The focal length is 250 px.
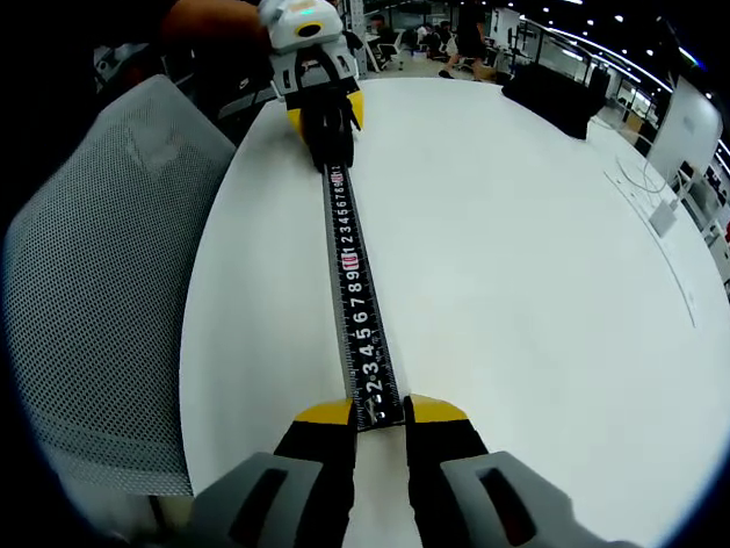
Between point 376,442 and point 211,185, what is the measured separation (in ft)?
1.13

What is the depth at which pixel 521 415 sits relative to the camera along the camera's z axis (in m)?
0.11

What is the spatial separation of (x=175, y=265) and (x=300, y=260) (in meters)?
0.15

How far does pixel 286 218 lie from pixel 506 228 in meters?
0.19

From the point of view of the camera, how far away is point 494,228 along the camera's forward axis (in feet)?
0.59

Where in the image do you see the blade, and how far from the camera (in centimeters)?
(349, 281), 15.2 centimeters

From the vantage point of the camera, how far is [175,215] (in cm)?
21.1

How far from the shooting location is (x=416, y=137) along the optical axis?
0.27 metres

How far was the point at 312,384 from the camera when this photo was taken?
130 mm

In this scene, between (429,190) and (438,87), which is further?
(438,87)

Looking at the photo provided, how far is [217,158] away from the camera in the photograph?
288 mm

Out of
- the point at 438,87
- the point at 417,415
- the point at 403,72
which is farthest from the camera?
the point at 403,72

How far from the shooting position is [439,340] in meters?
0.14

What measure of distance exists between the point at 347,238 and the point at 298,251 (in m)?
0.04

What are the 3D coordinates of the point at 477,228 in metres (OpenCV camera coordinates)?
(0.090, -0.037, 0.181)

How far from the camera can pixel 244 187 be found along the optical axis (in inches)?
9.64

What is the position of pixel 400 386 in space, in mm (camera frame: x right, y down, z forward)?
(20, 62, 126)

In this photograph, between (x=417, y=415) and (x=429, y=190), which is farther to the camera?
(x=429, y=190)
